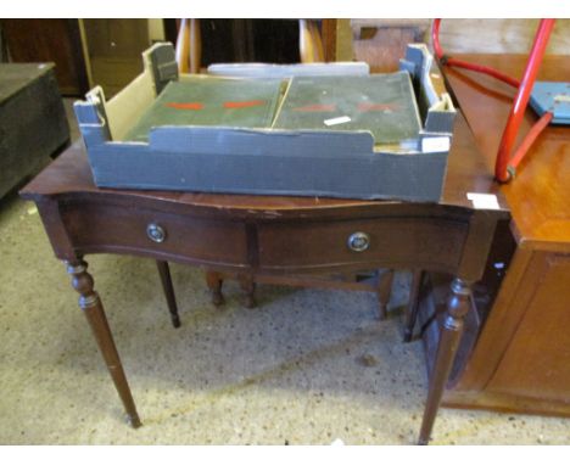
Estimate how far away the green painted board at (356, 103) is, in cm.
76.8
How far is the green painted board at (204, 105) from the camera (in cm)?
79.7
